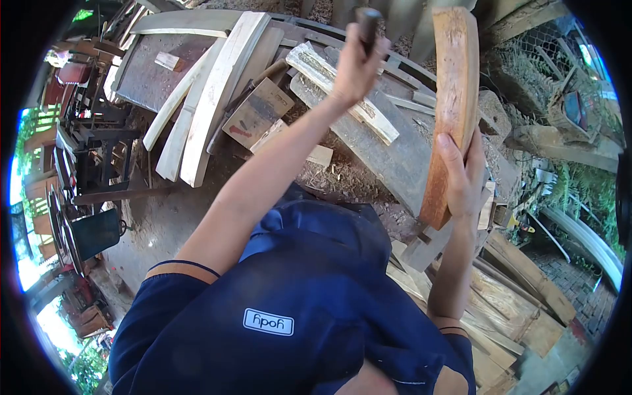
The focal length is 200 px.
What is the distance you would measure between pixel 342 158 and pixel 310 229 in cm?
30.9

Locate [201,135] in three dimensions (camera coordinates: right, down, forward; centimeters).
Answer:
(-37.8, -20.0, 53.1)

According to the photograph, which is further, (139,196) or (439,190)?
(139,196)

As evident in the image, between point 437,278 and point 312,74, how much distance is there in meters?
0.480

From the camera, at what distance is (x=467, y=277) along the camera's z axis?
0.770 ft

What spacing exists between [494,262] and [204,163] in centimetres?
162.4

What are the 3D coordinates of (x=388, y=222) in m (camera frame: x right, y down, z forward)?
(0.214, 0.073, 0.626)

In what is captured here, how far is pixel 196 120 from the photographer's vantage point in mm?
531

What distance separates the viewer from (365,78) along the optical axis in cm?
22.5

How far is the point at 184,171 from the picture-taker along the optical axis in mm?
591

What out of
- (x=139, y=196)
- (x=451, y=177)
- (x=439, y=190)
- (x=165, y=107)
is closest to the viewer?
(x=451, y=177)

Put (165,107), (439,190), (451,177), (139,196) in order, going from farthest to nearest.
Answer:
(139,196) > (165,107) > (439,190) > (451,177)

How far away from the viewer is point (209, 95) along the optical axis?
494 millimetres

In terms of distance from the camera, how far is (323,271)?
7.37 inches

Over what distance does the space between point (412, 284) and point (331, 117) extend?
108.6cm

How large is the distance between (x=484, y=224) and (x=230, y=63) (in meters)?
0.986

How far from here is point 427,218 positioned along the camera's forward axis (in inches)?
10.38

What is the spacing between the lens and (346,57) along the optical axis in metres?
0.221

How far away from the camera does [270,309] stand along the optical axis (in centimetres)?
13.4

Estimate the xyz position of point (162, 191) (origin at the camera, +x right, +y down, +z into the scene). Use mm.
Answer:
(-1308, -63, 1285)

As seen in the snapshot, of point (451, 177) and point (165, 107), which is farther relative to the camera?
point (165, 107)

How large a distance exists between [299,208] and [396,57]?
2.074ft

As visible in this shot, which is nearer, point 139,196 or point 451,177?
point 451,177
